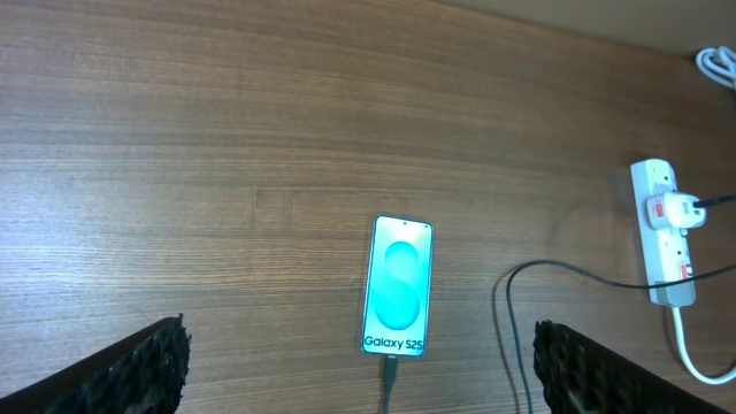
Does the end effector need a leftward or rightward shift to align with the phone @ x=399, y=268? For the phone @ x=399, y=268, it's right.
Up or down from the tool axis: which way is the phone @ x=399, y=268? It's down.
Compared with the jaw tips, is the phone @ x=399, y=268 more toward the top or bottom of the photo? The phone @ x=399, y=268 is nearer the top of the photo than the jaw tips.
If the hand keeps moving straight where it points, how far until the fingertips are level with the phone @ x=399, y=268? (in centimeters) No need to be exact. Roughly 27 centimeters ahead of the tips.
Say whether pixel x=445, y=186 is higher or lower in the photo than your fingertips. Pixel x=445, y=186 is higher in the photo.
